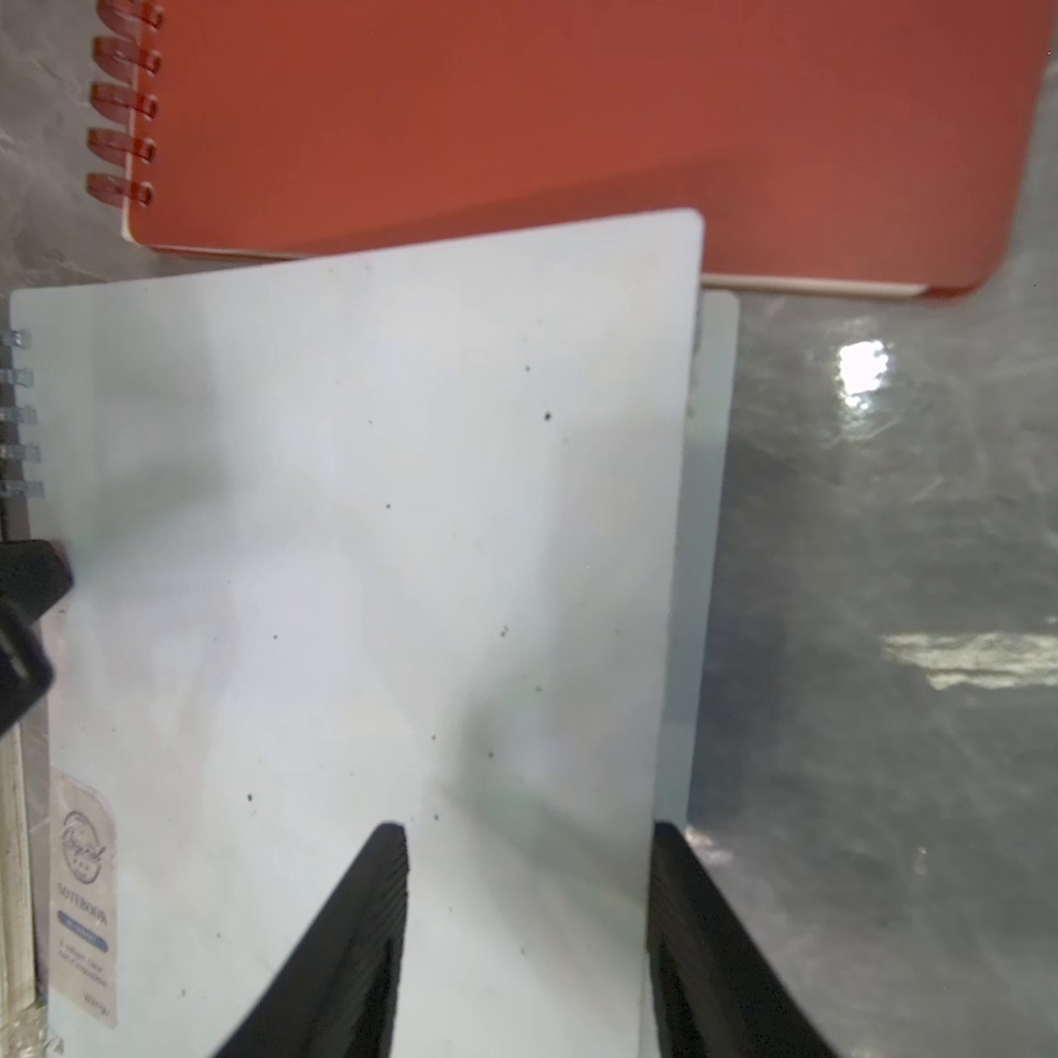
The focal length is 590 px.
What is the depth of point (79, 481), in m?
0.165
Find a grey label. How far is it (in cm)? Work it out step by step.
Pixel: (82, 897)
Endpoints: (83, 785), (83, 1011)
Apparent size = 1011 - 785 = 226 px
True size ≈ 7.1 cm
Distance from the camera = focal length · true size / apparent size = 590 · 7.1 / 226 = 18.5 cm
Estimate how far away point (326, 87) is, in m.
0.129
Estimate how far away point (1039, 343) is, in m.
0.090
